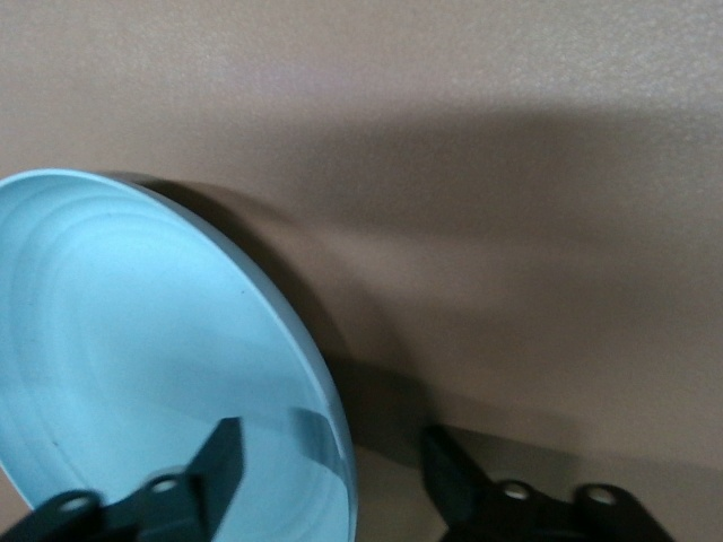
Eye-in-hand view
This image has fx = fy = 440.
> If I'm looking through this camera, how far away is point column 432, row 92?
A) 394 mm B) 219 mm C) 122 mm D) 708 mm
C) 122 mm
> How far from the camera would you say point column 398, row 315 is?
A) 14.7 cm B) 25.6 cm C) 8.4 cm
A) 14.7 cm
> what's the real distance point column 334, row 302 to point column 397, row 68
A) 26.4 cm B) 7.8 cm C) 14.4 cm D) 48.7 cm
B) 7.8 cm
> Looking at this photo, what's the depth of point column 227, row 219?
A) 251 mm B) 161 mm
B) 161 mm
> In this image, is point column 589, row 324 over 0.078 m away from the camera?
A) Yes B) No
A) Yes
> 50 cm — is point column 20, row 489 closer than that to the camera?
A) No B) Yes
B) Yes
